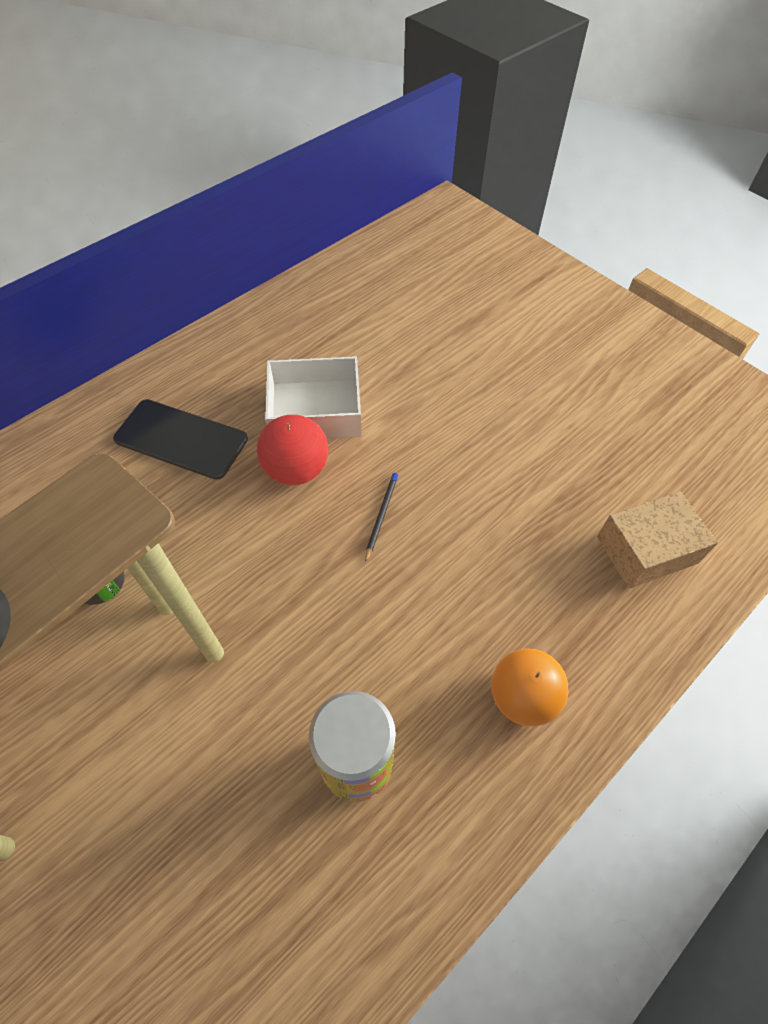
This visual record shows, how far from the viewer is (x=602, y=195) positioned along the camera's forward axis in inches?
93.75

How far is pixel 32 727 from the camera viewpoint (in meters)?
0.604

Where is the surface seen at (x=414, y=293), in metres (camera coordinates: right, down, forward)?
(0.044, -0.314, 0.922)

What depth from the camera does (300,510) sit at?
730mm

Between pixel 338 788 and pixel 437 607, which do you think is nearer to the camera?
pixel 338 788

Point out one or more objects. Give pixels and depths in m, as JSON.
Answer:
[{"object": "box", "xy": [655, 539], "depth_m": 0.658}, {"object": "can", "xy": [353, 745], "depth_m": 0.480}]

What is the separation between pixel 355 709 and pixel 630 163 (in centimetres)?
268.6

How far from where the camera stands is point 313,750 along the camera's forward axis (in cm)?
48.0

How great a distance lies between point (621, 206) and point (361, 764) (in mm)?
2448

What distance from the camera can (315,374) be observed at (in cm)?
81.7

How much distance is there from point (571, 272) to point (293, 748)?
0.764 meters

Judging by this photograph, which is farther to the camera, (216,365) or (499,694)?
(216,365)

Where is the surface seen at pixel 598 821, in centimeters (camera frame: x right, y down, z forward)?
(42.9, 61.9, 128.3)

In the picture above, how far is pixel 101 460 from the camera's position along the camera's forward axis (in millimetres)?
473

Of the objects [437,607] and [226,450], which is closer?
[437,607]

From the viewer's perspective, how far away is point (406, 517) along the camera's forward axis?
2.382ft

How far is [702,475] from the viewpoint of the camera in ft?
2.489

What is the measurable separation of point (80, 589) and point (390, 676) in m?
0.315
